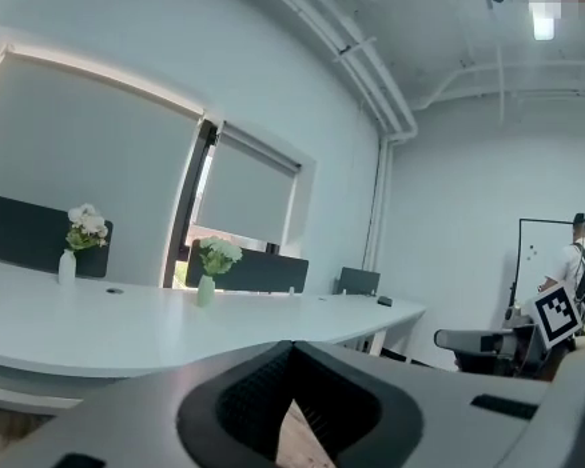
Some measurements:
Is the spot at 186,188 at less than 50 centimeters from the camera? No
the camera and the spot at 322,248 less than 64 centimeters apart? No
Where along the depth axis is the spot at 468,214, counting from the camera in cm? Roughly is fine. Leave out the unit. 171
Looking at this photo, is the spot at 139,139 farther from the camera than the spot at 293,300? No
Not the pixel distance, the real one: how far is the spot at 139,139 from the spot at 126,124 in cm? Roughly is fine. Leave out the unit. 10
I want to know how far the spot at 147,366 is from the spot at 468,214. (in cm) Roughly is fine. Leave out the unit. 256
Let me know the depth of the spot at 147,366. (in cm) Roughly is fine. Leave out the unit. 28
